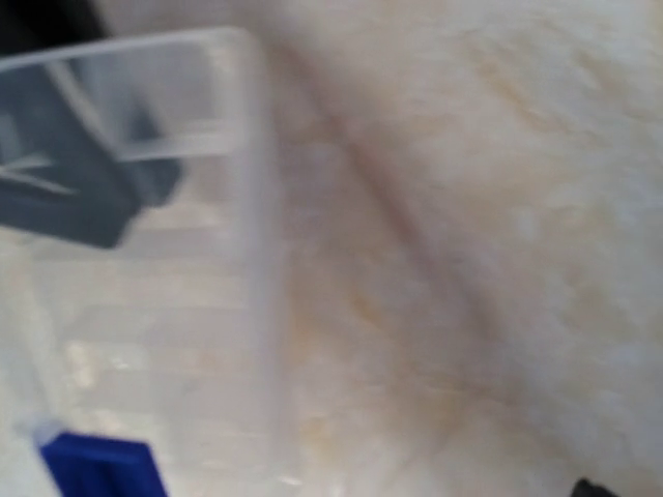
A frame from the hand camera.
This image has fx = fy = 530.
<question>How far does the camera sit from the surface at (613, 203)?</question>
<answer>Around 23.8 centimeters.</answer>
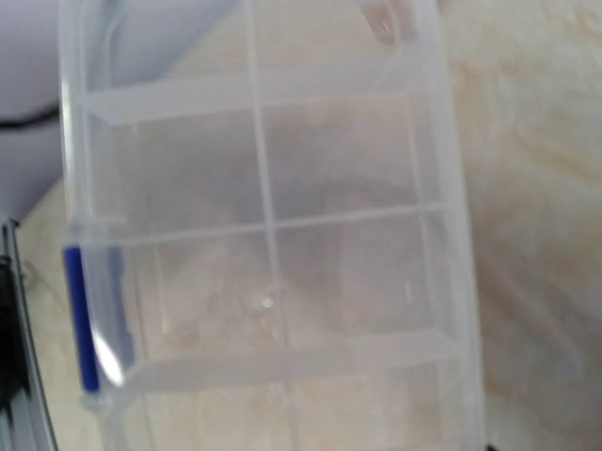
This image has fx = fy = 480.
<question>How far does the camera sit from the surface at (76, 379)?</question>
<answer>Around 35.5 centimeters.</answer>
